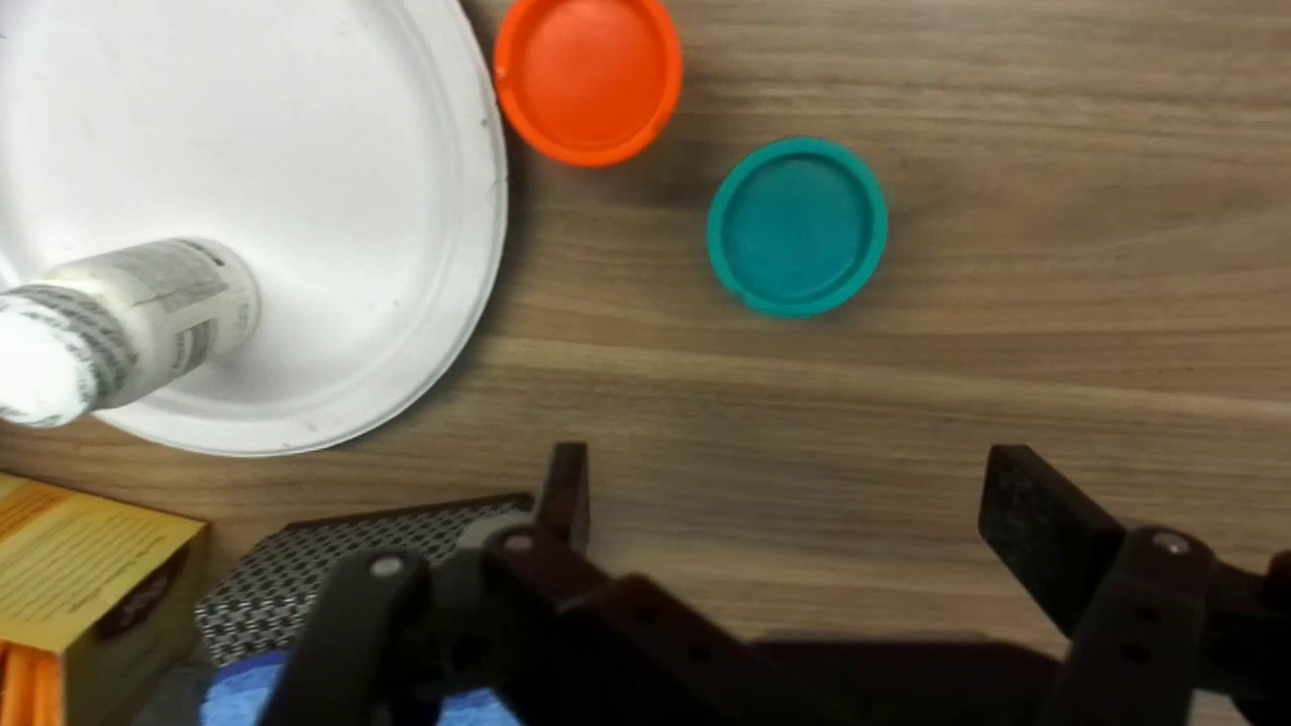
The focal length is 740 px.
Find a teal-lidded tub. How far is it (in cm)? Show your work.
Pixel: (796, 228)
Edges: (796, 137), (796, 319)
Size in the image = 319 - 137 = 182 px
Physical size ≈ 5.2 cm
Depth = focal length * physical size / size in the image = 740 * 5.2 / 182 = 21.1 cm
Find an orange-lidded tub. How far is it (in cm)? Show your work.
Pixel: (587, 82)
Edges: (495, 84), (682, 84)
Size in the image = 682 - 495 = 187 px
Physical size ≈ 5.1 cm
Depth = focal length * physical size / size in the image = 740 * 5.1 / 187 = 20.2 cm
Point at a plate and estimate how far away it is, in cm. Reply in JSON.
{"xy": [344, 150], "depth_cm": 26.3}
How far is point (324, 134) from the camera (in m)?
0.262
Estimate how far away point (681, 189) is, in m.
0.263
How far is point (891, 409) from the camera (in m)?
0.285
